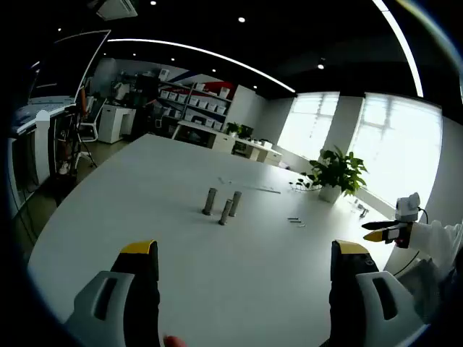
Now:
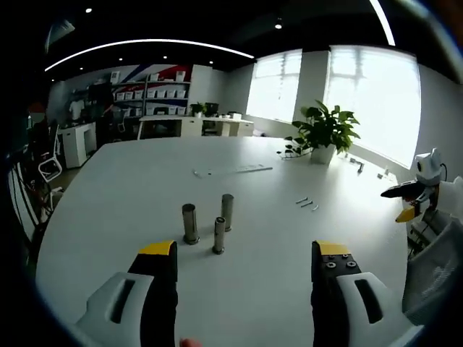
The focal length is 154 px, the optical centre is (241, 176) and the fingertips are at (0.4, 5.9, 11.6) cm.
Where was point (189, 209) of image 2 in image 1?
[213, 191]
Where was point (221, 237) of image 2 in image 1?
[225, 215]
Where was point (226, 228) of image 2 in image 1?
[231, 213]
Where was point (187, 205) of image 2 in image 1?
[212, 189]
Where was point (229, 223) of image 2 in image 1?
[234, 212]
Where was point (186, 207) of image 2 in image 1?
[211, 190]
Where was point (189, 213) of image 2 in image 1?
[212, 194]
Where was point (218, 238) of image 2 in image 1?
[224, 214]
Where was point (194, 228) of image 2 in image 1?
[211, 205]
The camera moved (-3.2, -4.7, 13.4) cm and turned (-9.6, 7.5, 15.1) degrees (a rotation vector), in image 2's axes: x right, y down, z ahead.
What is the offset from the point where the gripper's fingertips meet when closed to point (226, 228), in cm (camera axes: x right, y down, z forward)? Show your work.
Match in image 1: (231, 213)
Lens distortion: small
Corrected for the turn = (231, 213) rotated by (9.6, -7.5, -15.1) degrees = (218, 191)
Disparity in y = 191 - 228 = -37 px
Pixels from centre = 191 - 176 = 15 px
Depth = (focal length * move down - pixels from centre * move ahead) / disparity = (154 * (-4.7) - 15 * 13.4) / (-37) = (-723.8 - 201) / (-37) = -924.8 / (-37) = 25.0 cm
Right of the camera: about -2.5 cm
Down from the camera: about 8.7 cm
Offset = (right, down, depth) - fingertips = (-2.5, 8.7, 25.0) - (0.4, 5.9, 11.6) = (-2.9, 2.8, 13.4) cm
Between the fingers? no
